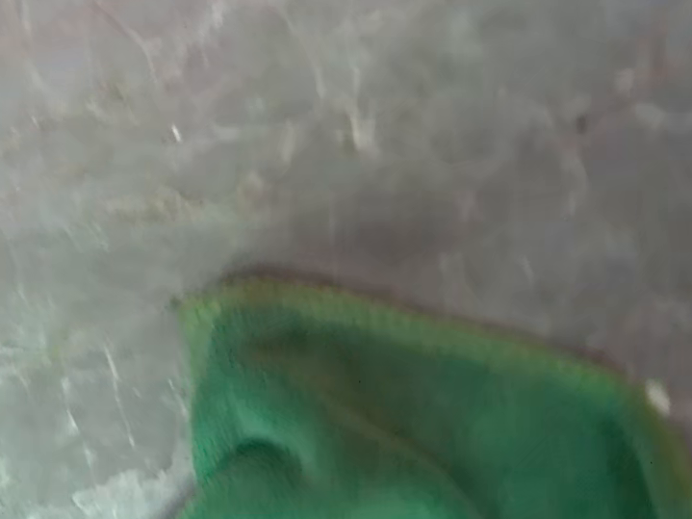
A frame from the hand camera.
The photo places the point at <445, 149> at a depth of 170 mm.
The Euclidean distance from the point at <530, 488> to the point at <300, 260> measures 68 mm.
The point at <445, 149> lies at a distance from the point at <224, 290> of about 61 mm.
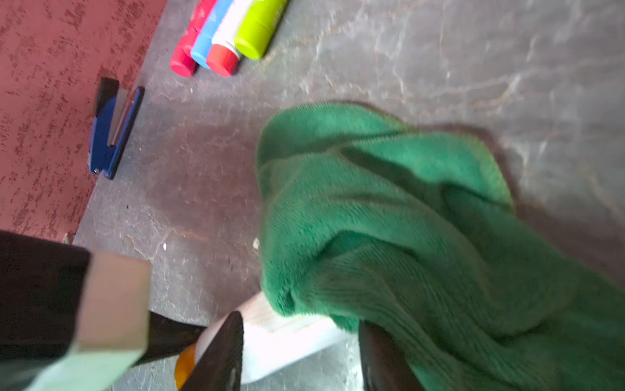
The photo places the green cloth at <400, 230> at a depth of 113 mm.
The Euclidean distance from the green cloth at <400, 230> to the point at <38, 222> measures 693 mm.
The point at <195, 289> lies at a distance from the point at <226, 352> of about 188 mm.
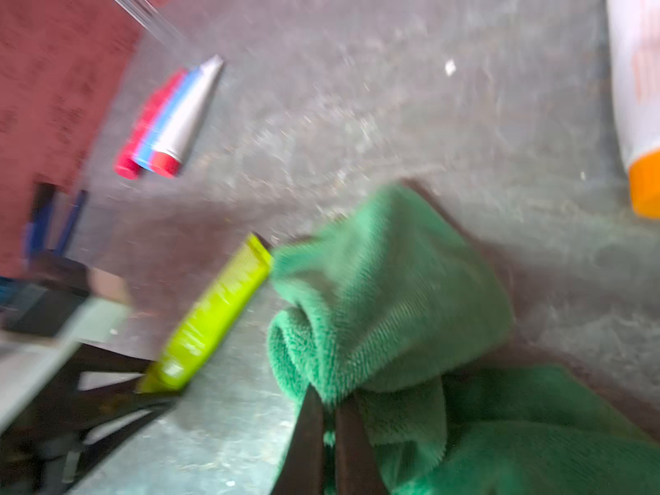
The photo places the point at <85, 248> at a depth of 434 mm.
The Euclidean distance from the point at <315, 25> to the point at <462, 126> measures 210 mm.
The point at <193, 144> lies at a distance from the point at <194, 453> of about 311 mm.
